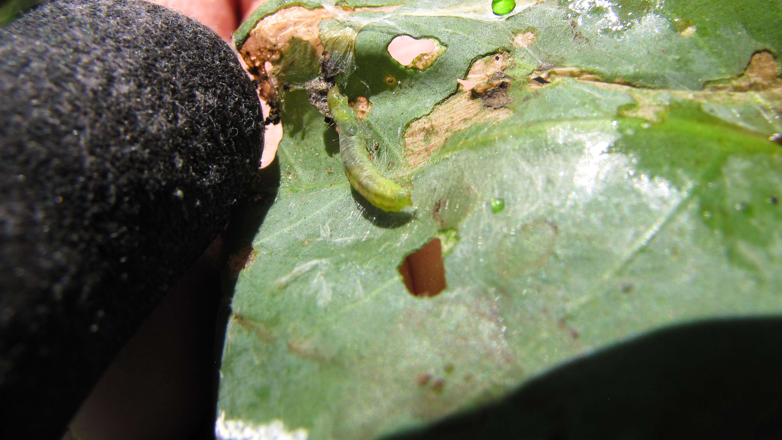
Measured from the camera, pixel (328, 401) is 4.3 cm away.
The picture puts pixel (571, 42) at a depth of 5.0 cm.
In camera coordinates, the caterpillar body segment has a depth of 5.3 cm.
